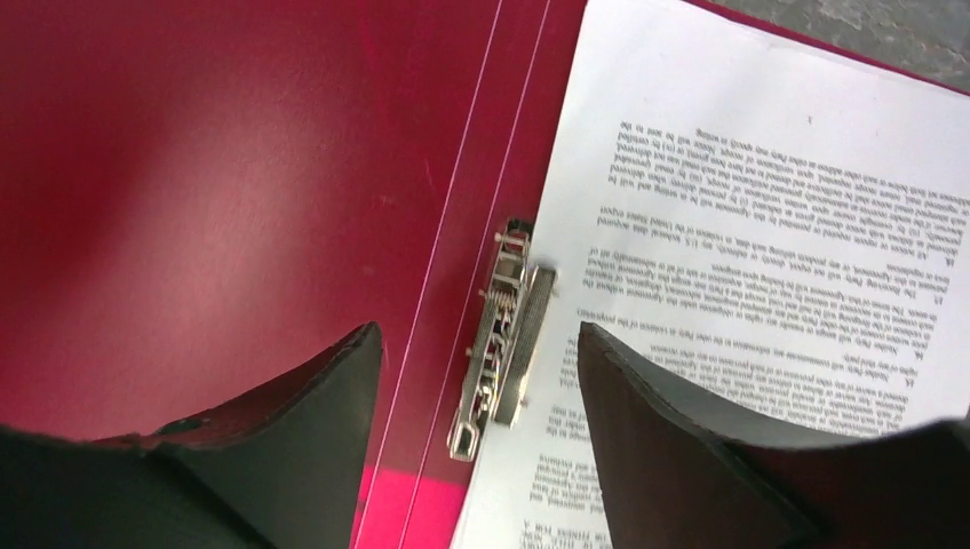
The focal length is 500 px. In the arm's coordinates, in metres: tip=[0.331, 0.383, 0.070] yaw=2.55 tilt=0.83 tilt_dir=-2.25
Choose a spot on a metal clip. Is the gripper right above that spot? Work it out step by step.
Metal clip: at (516, 294)
Going straight down, the gripper lands at: (466, 309)
Gap right in the picture ≈ 0.020 m
Gap up in the picture ≈ 0.006 m
Picture right, in the arm's axes = (cos(yaw), sin(yaw)) = (cos(2.55), sin(2.55)) = (-0.830, 0.558)
Picture up, in the arm's axes = (-sin(yaw), cos(yaw)) = (-0.558, -0.830)
Move = gap right * picture right + gap up * picture up = 0.020 * (-0.830, 0.558) + 0.006 * (-0.558, -0.830) = (-0.020, 0.006) m
Target = tip + move = (0.331, 0.383) + (-0.020, 0.006) = (0.311, 0.389) m
Distance to move = sqrt((-0.020)^2 + 0.006^2) = 0.021 m
Lined up (within 0.02 m)? 0.021 >= 0.02, so no
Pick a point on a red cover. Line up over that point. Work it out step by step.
Red cover: at (273, 154)
Going straight down, the gripper lands at: (466, 309)
Gap right in the picture ≈ -0.076 m
Gap up in the picture ≈ 0.062 m
Picture right, in the arm's axes = (cos(yaw), sin(yaw)) = (cos(2.55), sin(2.55)) = (-0.830, 0.558)
Picture up, in the arm's axes = (-sin(yaw), cos(yaw)) = (-0.558, -0.830)
Move = gap right * picture right + gap up * picture up = -0.076 * (-0.830, 0.558) + 0.062 * (-0.558, -0.830) = (0.028, -0.094) m
Target = tip + move = (0.331, 0.383) + (0.028, -0.094) = (0.359, 0.289) m
Distance to move = sqrt(0.028^2 + (-0.094)^2) = 0.098 m
Lined up already (within 0.02 m)? 0.098 >= 0.02, so no
